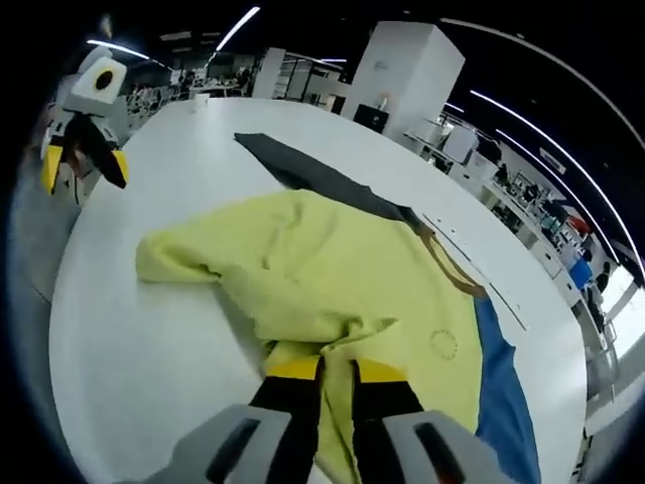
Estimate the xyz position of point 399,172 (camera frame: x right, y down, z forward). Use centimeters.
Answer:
(18.3, -23.6, 53.4)

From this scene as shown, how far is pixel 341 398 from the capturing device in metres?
0.109

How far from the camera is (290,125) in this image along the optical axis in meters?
0.591

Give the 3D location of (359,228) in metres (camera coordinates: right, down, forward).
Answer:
(0.031, -0.036, 0.251)

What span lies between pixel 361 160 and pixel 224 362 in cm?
51.3

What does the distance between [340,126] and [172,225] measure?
0.885 metres

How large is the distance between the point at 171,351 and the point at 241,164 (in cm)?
29.7

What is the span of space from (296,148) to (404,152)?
1.996 feet

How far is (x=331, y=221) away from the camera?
0.803 ft

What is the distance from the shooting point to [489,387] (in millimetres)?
146

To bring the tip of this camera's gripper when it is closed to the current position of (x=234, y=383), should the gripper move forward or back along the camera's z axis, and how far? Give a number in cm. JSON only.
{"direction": "back", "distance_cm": 2.1}

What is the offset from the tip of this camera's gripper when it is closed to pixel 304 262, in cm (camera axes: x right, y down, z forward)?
(-3.6, -5.2, 5.7)

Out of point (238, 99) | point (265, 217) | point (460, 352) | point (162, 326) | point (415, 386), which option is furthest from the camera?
point (238, 99)

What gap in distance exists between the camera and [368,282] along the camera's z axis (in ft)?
0.634

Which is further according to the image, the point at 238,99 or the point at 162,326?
the point at 238,99

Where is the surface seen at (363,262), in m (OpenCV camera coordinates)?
(0.030, 0.004, 0.209)

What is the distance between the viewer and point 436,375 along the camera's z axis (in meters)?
0.145

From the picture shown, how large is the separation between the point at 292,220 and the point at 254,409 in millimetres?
196

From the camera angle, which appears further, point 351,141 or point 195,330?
point 351,141

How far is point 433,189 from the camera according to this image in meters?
0.545

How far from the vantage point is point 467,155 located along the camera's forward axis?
1.720 m

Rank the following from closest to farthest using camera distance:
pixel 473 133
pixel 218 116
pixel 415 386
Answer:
pixel 415 386, pixel 218 116, pixel 473 133

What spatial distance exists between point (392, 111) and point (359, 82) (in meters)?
0.815

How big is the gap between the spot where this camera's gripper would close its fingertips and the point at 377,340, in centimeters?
1.8

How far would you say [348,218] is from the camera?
260mm

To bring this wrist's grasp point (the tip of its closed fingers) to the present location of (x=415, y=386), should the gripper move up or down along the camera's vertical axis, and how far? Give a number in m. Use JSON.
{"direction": "down", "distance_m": 0.044}

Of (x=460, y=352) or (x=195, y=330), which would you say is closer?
(x=195, y=330)
